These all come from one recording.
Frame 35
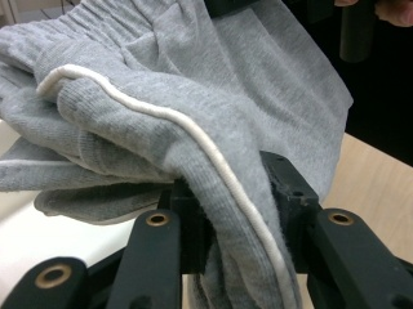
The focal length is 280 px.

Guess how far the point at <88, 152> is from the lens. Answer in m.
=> 0.094 m
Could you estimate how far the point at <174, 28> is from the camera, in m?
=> 0.156 m
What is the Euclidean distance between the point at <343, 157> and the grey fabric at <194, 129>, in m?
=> 0.415 m
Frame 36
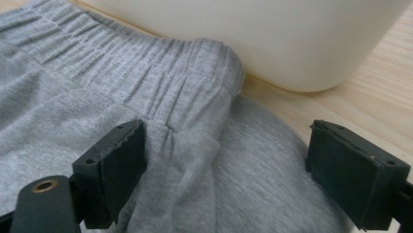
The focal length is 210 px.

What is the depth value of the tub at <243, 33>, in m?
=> 0.107 m
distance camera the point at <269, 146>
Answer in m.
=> 0.092 m
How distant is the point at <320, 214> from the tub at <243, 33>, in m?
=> 0.087 m
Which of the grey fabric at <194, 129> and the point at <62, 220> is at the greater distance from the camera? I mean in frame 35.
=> The point at <62, 220>
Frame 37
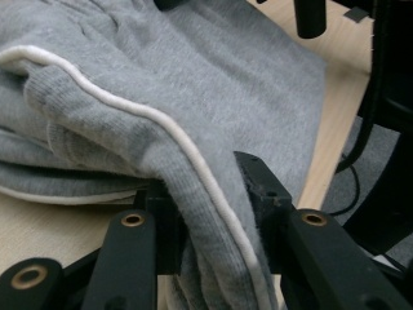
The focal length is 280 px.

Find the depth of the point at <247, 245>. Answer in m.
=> 0.072 m
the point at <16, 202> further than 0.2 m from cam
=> No
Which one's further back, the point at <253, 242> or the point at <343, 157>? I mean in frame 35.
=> The point at <343, 157>
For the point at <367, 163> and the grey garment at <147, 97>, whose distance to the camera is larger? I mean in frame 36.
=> The grey garment at <147, 97>
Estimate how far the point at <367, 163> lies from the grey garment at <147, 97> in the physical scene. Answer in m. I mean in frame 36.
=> 0.083 m
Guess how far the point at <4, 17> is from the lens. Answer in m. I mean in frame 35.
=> 1.414 m
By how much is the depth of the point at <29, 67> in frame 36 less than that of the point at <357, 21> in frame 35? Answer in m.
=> 0.110 m
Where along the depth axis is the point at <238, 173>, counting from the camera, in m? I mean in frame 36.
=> 0.086 m
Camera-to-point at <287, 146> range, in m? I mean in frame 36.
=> 0.093 m
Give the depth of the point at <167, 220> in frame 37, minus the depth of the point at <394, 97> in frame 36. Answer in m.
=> -0.043 m
